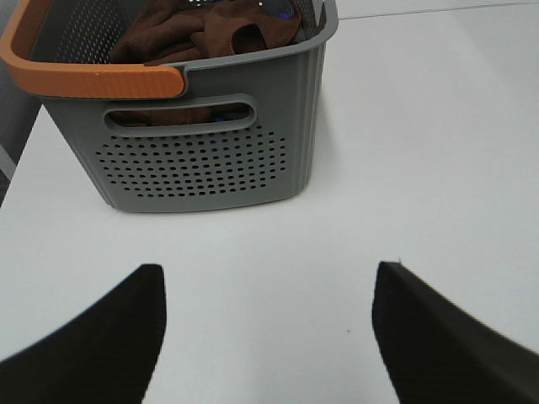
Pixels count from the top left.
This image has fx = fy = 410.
The sideways correction needed to align the end effector with the orange handle seen at (93, 80) is 0.12 m left.
The off-center distance of the dark brown towel seen at (206, 34) from the gripper centerline is 0.05 m left.
Counting only the direction the gripper points, the grey perforated basket seen at (211, 161) is ahead of the jaw tips by 0.26 m.
The TCP must translate sideways to align with the grey perforated basket seen at (211, 161), by 0.05 m left.
The axial distance from the jaws to the dark brown towel seen at (206, 34) is 0.33 m.
To be level with the orange handle seen at (93, 80), the gripper must still advance 0.21 m.
